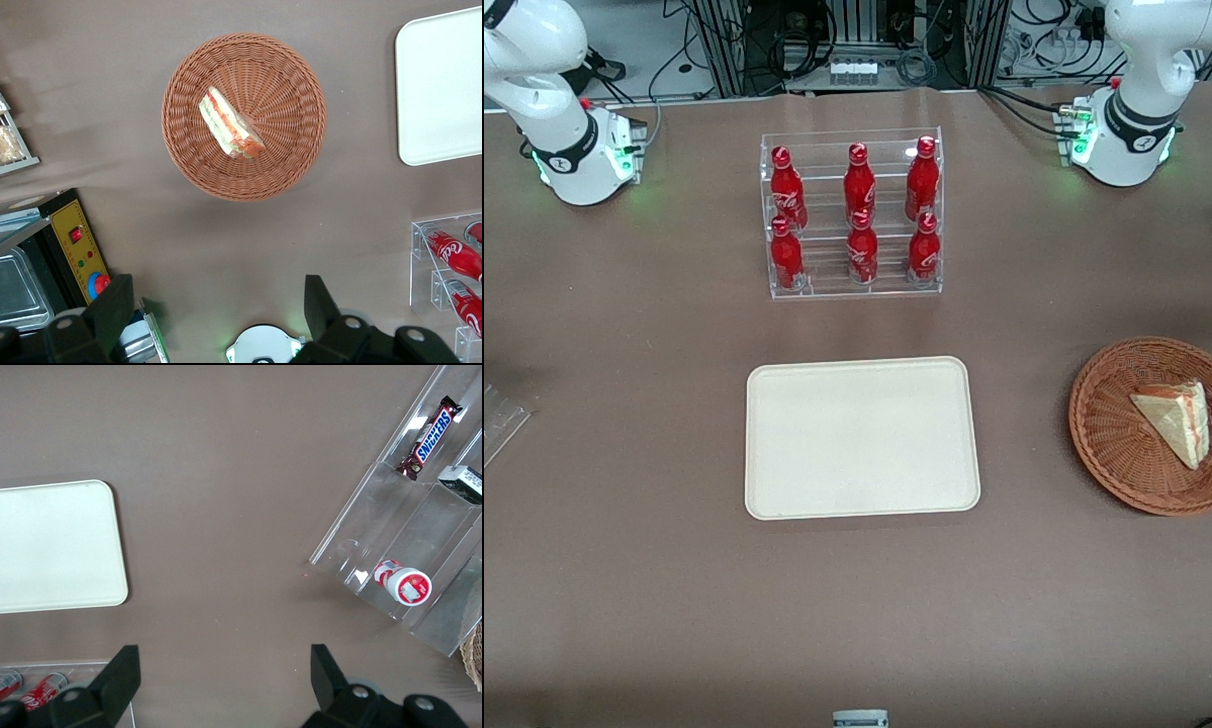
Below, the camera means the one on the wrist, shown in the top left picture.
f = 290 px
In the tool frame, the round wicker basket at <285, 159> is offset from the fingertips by 10 cm right, 3 cm up and 43 cm forward.
